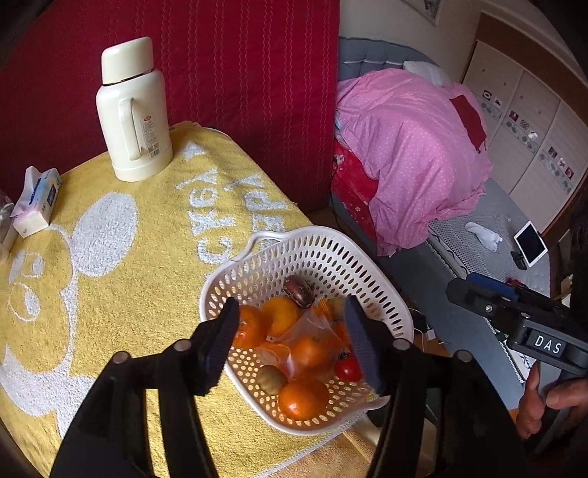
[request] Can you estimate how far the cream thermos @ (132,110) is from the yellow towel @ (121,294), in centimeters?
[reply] 24.1 cm
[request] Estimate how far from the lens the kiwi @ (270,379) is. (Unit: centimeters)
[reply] 16.0 cm
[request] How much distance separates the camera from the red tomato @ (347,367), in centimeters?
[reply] 17.5 cm
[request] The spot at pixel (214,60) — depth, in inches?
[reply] 24.0 in
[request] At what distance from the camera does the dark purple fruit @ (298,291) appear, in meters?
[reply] 0.225 m
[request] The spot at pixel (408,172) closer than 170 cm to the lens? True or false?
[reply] true
